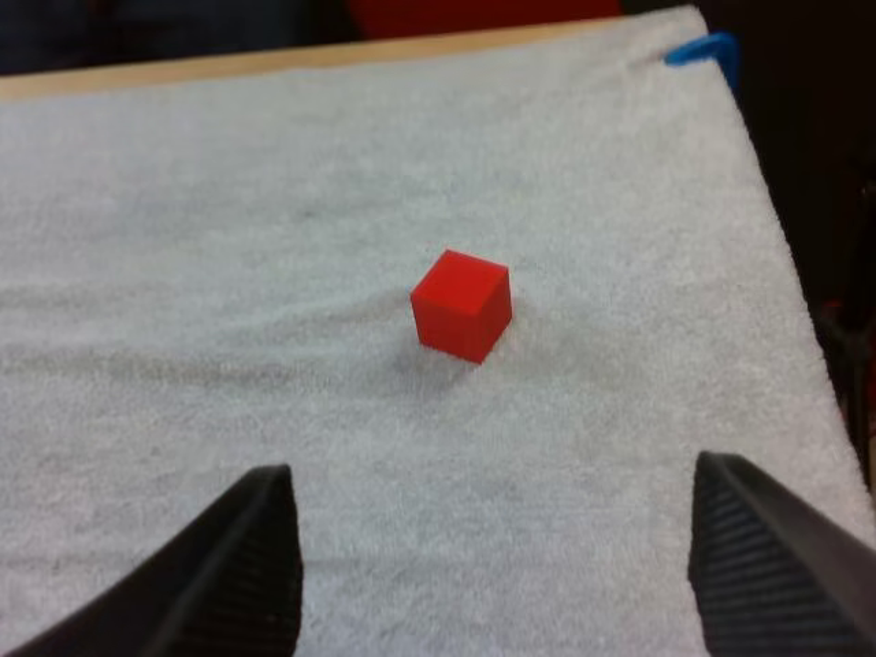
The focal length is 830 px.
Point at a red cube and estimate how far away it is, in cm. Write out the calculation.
Location: (460, 301)
Opposite edges: (446, 351), (477, 258)
Size in pixels = sqrt((477 - 446)**2 + (351 - 258)**2) = 98 px
Physical size ~ 5.4 cm
Depth = focal length * physical size / size in pixels = 830 * 5.4 / 98 = 45.7 cm
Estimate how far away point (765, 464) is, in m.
0.389
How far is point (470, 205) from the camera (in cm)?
54.7
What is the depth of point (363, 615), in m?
0.360
